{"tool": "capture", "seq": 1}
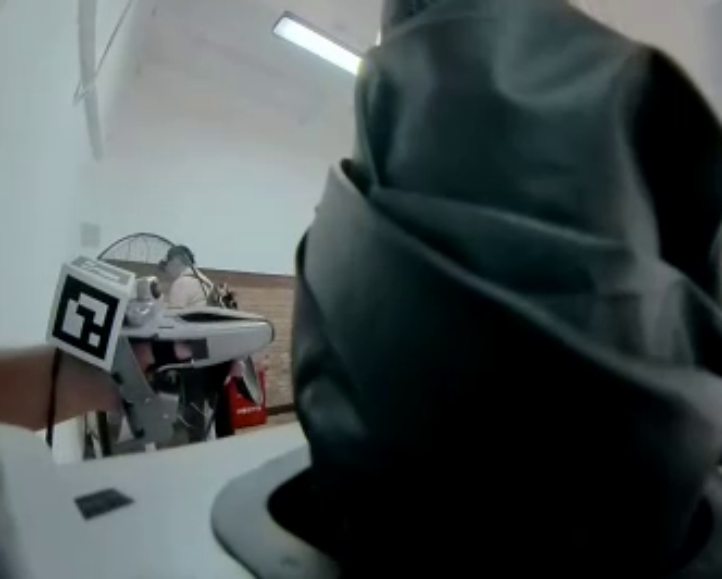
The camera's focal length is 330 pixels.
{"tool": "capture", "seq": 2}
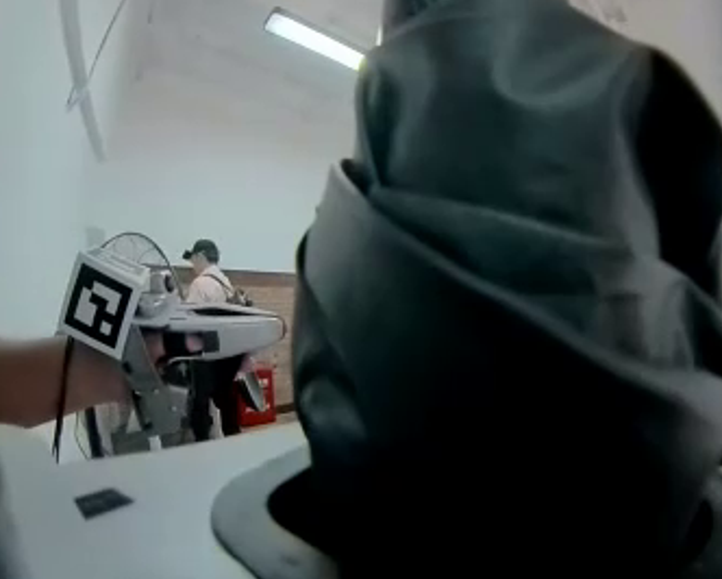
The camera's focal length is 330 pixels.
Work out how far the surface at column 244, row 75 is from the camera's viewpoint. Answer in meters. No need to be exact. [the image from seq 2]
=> Somewhere near 2.6 m.
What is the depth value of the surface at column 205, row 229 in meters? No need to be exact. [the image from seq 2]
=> Its depth is about 2.7 m.
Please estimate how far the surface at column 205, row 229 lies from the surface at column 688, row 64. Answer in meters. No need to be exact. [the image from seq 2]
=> Around 4.6 m, point to point.
